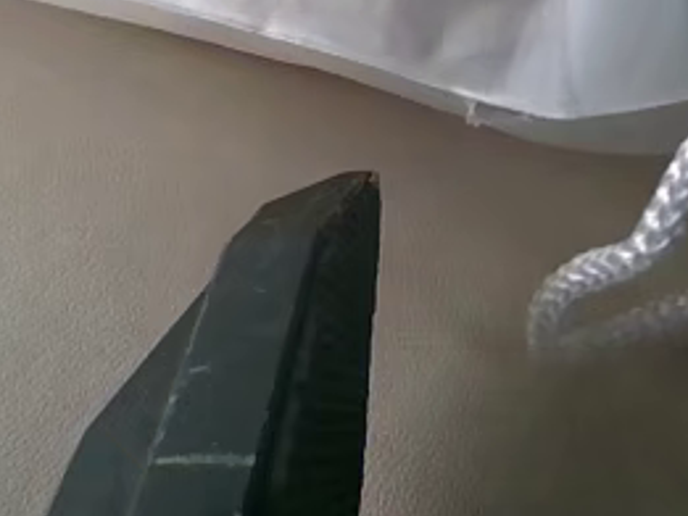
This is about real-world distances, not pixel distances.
[INFO] point column 48, row 306–point column 570, row 512 distance: 6.2 cm.
[INFO] sensor-to-point column 570, row 512 distance: 10.4 cm.
[INFO] lens-to-point column 48, row 306 distance: 12.3 cm.
[INFO] farthest of point column 312, row 364 and point column 470, row 456: Point column 470, row 456.
[INFO] farther from lens, point column 122, row 222 or point column 315, row 17: Point column 122, row 222.
